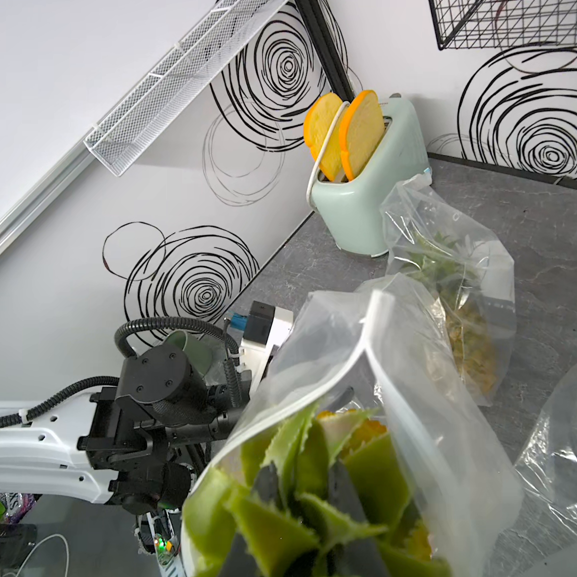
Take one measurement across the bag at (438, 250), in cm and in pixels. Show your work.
Physical size ≈ 22.9 cm
Edges: (394, 186), (510, 354)
Size in the image = sqrt((510 - 394)^2 + (354 - 186)^2) = 204 px
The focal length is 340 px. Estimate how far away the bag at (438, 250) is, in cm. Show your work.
Distance = focal length * physical size / size in the image = 340 * 22.9 / 204 = 38.2 cm
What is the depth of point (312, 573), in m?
0.062
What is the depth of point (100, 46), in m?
0.525
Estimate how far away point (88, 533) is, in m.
0.627
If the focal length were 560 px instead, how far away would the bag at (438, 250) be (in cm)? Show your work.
Distance = focal length * physical size / size in the image = 560 * 22.9 / 204 = 62.9 cm
